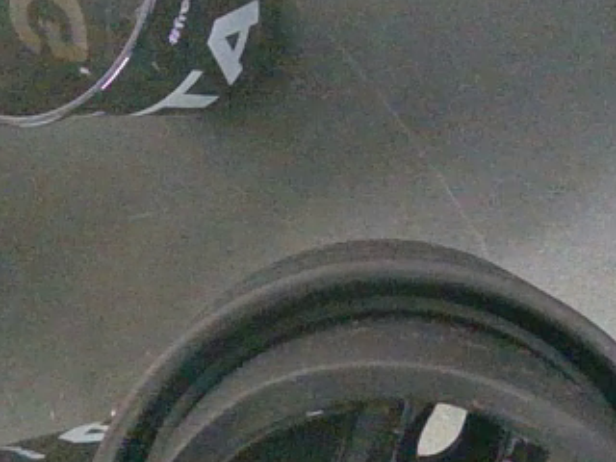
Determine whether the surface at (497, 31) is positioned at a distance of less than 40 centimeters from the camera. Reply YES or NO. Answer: YES
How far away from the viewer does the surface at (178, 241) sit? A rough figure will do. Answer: 30 centimeters
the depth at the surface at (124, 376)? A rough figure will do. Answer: 31 centimeters
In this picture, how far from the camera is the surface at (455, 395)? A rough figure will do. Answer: 8 centimeters
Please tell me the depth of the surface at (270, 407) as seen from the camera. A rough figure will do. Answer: 9 centimeters
